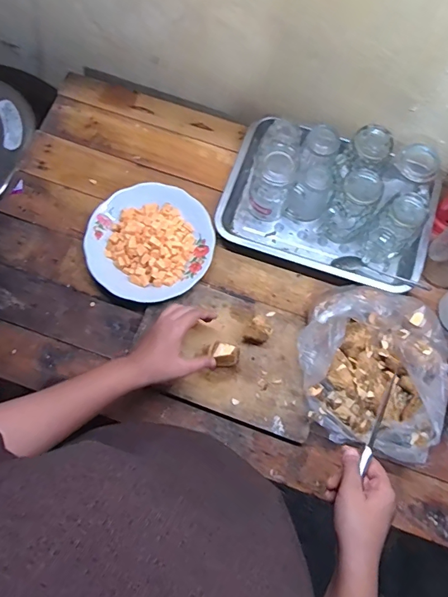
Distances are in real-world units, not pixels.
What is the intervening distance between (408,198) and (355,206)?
76 millimetres

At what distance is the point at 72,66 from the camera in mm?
867

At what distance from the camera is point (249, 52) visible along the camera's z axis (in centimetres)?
66.2

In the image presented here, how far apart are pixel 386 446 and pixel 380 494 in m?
0.15

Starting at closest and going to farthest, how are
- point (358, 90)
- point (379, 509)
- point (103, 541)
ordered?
point (103, 541) → point (379, 509) → point (358, 90)

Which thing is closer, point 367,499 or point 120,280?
point 367,499

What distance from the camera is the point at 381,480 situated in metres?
0.47

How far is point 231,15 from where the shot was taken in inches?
24.62

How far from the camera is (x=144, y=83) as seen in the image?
832 millimetres

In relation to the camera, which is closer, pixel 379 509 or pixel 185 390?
pixel 379 509

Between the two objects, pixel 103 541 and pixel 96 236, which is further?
pixel 96 236

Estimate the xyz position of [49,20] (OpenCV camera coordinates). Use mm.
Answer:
(-326, -522, 783)

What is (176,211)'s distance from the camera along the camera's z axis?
72.8cm

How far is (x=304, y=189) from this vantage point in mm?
665

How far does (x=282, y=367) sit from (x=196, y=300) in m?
0.18

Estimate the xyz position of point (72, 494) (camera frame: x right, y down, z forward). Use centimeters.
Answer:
(-9.2, 11.9, 25.4)

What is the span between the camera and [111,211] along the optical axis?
71.1 centimetres

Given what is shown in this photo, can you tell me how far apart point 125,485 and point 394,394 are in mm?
505

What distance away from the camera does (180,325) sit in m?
0.58

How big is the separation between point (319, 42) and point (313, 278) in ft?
1.16

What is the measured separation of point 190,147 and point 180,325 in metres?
0.38

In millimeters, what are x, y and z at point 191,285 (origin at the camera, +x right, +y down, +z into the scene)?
(-52, -20, 674)

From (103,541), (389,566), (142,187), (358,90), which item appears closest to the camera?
(103,541)
